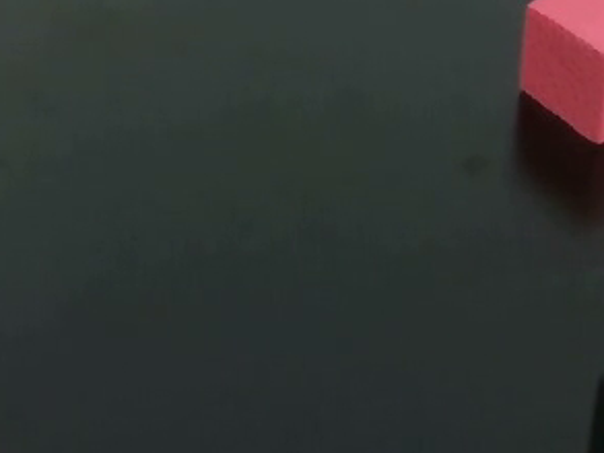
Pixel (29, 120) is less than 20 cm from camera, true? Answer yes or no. No
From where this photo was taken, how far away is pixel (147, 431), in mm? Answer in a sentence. The distance from the camera to pixel (147, 431) is 323 mm.
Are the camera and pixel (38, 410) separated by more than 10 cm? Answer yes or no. Yes
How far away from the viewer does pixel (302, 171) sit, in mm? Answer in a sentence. From where the picture was taken, pixel (302, 171) is about 396 mm away.
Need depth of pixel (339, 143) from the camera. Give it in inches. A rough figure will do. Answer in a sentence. Pixel (339, 143) sits 16 in from the camera.
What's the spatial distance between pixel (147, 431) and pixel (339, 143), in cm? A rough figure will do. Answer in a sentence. The real-world distance between pixel (147, 431) and pixel (339, 143) is approximately 13 cm.
